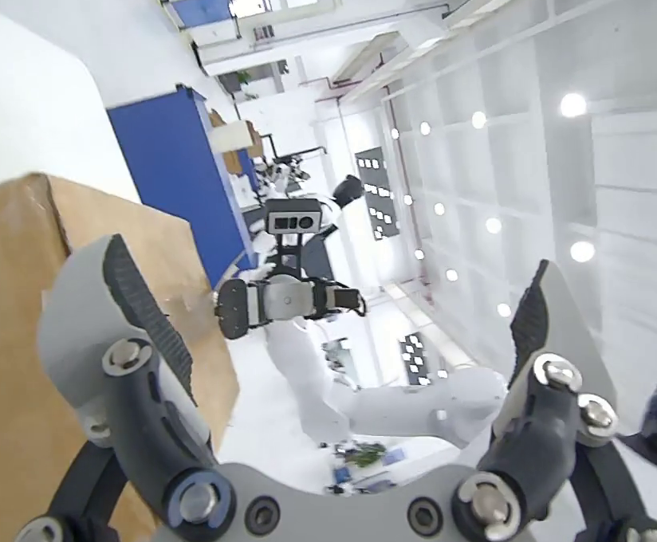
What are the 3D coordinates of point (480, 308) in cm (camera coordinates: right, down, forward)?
(263.6, 64.5, 656.5)

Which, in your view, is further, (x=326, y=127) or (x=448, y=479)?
(x=326, y=127)

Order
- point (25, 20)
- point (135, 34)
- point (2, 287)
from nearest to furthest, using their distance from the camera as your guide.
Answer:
point (2, 287), point (25, 20), point (135, 34)

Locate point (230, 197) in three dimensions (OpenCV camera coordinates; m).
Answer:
(-0.298, -0.224, 1.158)

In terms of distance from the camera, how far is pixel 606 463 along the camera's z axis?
8.0cm

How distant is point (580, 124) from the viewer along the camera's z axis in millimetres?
3706

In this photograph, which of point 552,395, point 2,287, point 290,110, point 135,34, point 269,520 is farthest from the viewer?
point 290,110

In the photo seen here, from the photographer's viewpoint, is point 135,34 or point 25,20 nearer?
point 25,20

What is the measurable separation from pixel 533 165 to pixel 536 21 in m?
1.596

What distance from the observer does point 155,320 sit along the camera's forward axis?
0.096m

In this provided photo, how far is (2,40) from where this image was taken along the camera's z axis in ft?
1.519

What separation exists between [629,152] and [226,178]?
3811mm

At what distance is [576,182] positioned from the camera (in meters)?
3.994

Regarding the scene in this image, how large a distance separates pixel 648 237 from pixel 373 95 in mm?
5231

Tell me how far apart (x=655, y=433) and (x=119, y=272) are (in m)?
0.624

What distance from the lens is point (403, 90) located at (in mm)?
6700

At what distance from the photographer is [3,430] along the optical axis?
202mm

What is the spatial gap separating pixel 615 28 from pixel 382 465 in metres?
6.330

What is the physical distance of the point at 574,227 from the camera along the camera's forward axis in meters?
4.194

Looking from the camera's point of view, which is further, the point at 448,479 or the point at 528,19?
the point at 528,19

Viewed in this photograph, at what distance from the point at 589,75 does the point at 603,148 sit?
72.7 cm

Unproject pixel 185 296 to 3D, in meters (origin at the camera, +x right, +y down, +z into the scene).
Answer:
(-0.151, 0.027, 0.409)

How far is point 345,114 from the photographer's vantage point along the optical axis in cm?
699.4
